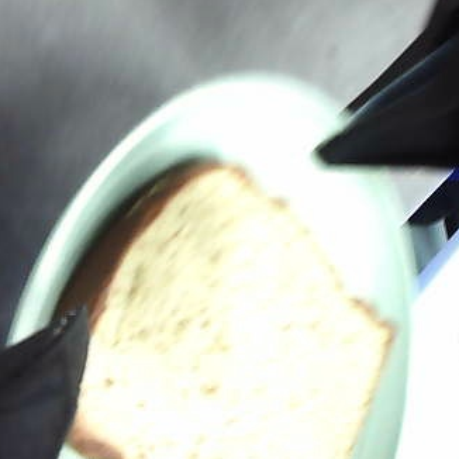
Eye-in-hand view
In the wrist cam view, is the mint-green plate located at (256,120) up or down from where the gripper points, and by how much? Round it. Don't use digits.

two centimetres up

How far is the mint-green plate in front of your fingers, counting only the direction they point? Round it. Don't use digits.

ten centimetres

